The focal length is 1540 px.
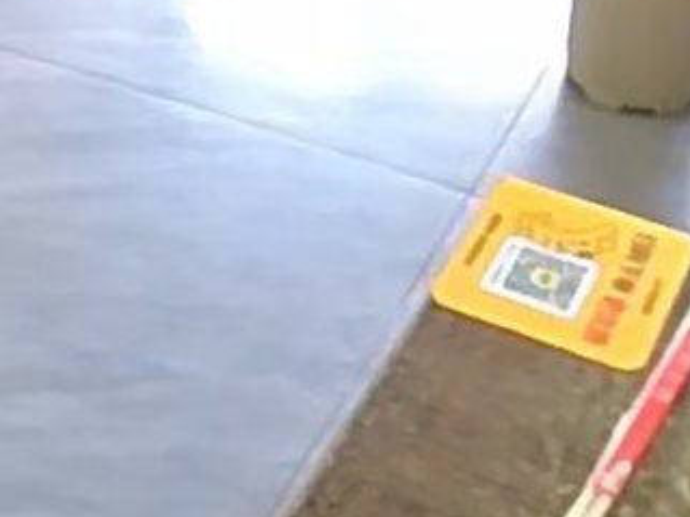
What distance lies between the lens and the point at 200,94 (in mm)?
2303

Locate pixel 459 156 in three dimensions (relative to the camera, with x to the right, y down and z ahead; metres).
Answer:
(0.161, -0.143, 2.163)

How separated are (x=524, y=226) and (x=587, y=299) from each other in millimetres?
56

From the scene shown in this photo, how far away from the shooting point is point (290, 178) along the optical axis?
2.138 meters

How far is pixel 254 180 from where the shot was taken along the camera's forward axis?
2126 mm

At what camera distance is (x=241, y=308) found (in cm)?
189.9

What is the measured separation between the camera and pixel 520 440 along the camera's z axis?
634 millimetres

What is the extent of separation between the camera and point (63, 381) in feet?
5.807

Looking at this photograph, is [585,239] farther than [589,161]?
No

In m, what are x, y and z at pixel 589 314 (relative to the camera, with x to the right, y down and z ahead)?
(0.109, 0.025, 0.693)

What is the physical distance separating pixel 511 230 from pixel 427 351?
0.300ft

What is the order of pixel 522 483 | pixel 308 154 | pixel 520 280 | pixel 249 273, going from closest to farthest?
1. pixel 522 483
2. pixel 520 280
3. pixel 249 273
4. pixel 308 154

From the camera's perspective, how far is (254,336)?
184.7cm

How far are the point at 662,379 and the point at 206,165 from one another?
1532 millimetres

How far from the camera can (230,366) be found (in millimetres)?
1797

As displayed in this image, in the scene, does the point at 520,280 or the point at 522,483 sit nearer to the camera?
the point at 522,483

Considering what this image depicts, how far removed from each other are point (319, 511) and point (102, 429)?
111.3 cm

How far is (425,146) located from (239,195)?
291 millimetres

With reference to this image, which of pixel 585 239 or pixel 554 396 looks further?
pixel 585 239

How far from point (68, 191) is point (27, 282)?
7.85 inches

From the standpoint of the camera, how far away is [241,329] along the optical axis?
1.859 meters

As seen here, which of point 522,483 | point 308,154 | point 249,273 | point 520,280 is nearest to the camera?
point 522,483

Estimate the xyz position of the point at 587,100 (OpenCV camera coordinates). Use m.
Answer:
(0.344, -0.224, 2.182)
